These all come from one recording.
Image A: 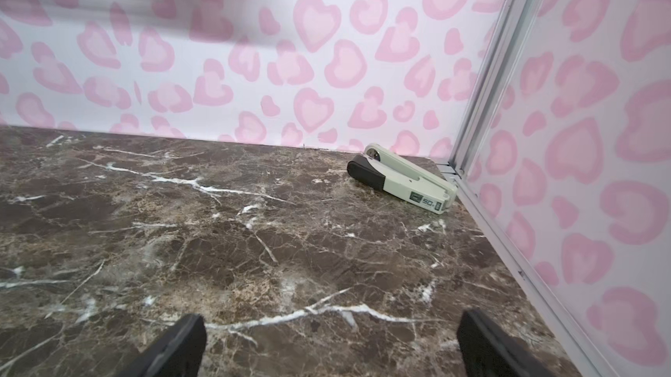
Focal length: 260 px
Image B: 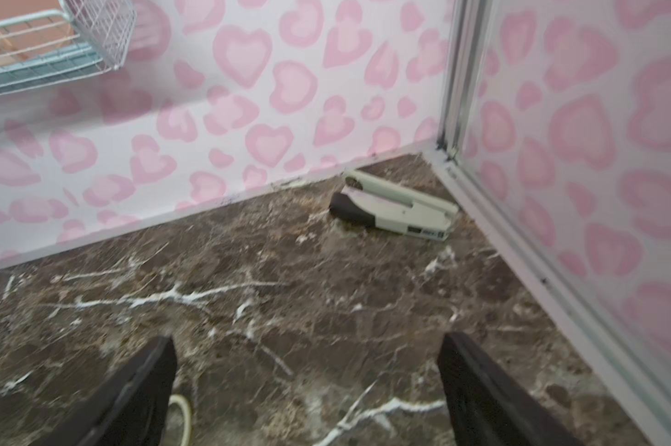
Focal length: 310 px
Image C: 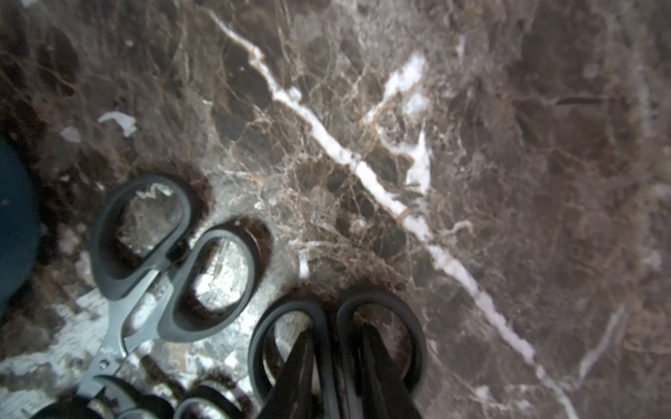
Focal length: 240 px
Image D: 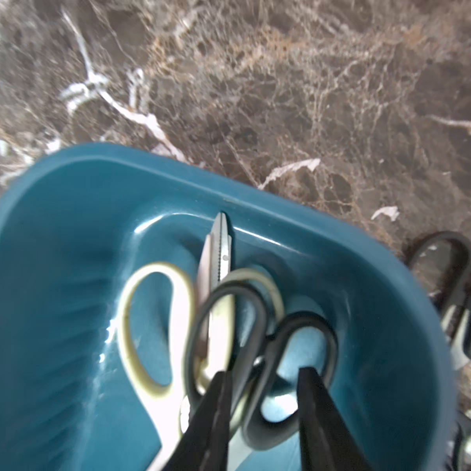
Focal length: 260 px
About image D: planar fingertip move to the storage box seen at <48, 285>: 0.097 m to the left and 0.015 m up
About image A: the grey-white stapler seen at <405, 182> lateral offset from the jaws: 0.105 m to the right
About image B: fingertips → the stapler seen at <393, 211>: 0.306 m
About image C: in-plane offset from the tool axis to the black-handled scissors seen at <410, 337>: 0.031 m to the right and 0.001 m up
